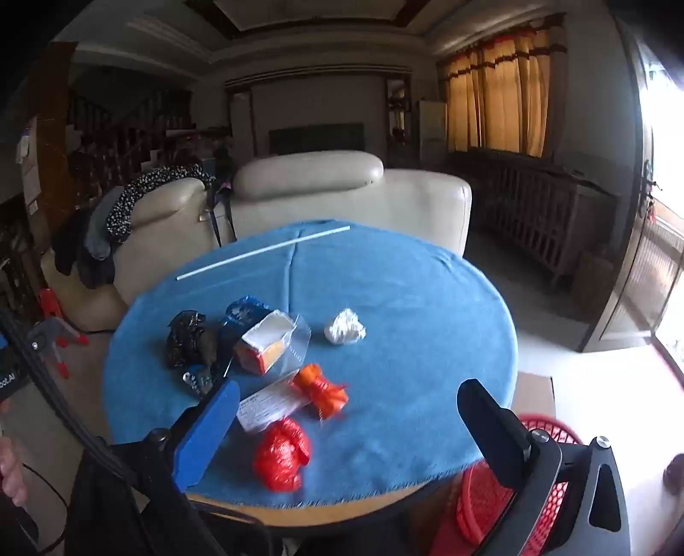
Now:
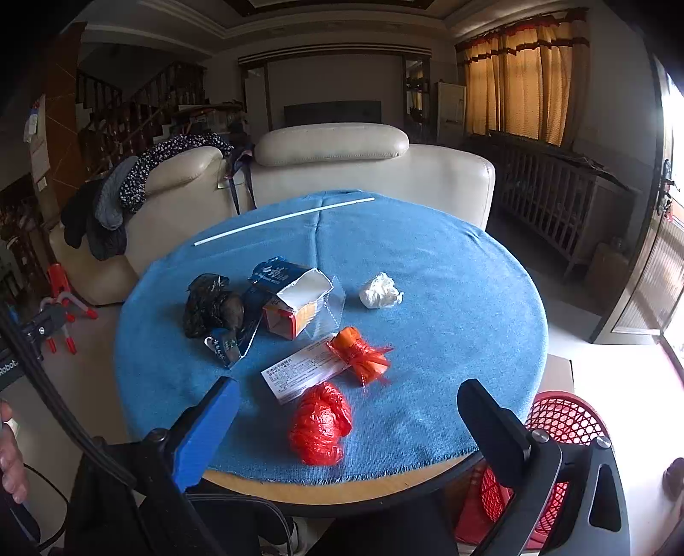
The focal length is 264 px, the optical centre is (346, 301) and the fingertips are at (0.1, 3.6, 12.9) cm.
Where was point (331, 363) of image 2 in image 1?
[293, 399]
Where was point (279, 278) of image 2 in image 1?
[245, 321]
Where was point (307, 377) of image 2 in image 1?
[272, 412]
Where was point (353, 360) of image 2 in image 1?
[313, 396]
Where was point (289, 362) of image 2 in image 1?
[256, 398]
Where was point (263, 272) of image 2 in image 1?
[232, 314]
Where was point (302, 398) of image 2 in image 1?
[266, 432]
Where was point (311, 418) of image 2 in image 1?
[270, 450]
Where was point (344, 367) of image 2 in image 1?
[306, 402]
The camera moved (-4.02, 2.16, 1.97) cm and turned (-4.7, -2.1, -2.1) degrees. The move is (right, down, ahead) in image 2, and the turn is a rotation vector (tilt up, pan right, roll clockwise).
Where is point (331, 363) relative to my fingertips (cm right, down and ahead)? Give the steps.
Same point in image 1: (293, 399)
Lens distortion: too large to triangulate
Estimated depth: about 29.9 cm
Right of the camera: about -1.7 cm
Down from the camera: about 7.2 cm
Offset = (right, down, depth) - fingertips = (-1.7, 7.2, 29.9) - (0.1, 3.6, 12.9) = (-1.8, 3.6, 17.0) cm
Would the fingertips close on that exact spot? no
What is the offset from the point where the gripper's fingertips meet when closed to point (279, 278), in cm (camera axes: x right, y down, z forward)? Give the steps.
Same point in image 1: (245, 321)
Lens distortion: too large to triangulate
Estimated depth: about 31.1 cm
Right of the camera: about -8.1 cm
Down from the camera: about -2.7 cm
Offset = (right, down, depth) - fingertips = (-8.1, -2.7, 31.1) - (0.1, 3.6, 12.9) = (-8.2, -6.3, 18.2) cm
Would the fingertips close on that exact spot? no
